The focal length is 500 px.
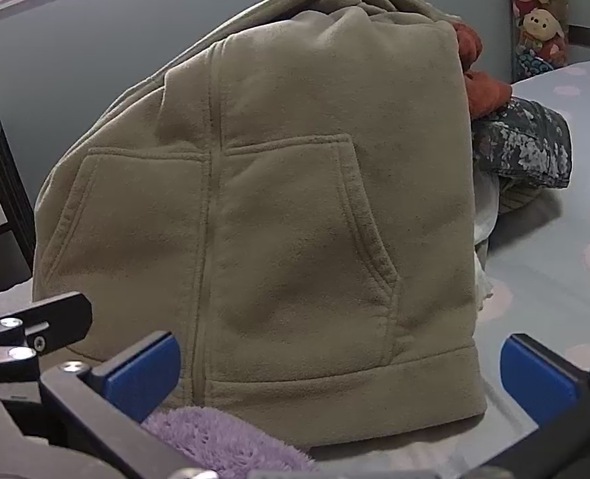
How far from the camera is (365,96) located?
1.458 ft

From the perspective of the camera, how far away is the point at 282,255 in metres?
0.416

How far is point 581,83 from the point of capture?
3.158ft

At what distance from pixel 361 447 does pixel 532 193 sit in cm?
40.1

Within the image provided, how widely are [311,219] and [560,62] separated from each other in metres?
1.957

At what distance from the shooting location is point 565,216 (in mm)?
546

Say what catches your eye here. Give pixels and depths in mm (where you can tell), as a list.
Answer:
- rust-coloured garment (479, 81): 529 mm
- grey camouflage garment (526, 148): 507 mm
- purple fluffy cloth (224, 436)

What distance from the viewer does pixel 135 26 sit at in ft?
4.504

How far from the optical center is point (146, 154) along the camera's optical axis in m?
0.444

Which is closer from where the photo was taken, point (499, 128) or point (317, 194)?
point (317, 194)

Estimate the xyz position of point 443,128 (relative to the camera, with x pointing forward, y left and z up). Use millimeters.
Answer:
(433, -135, 101)

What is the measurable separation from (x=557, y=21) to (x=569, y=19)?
13.5cm

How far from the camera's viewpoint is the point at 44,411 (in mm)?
82

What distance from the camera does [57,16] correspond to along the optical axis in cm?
124.8

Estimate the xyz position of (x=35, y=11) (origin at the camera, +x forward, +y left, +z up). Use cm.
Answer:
(120.8, 78.0, 65.1)

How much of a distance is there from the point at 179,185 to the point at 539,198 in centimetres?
44.7
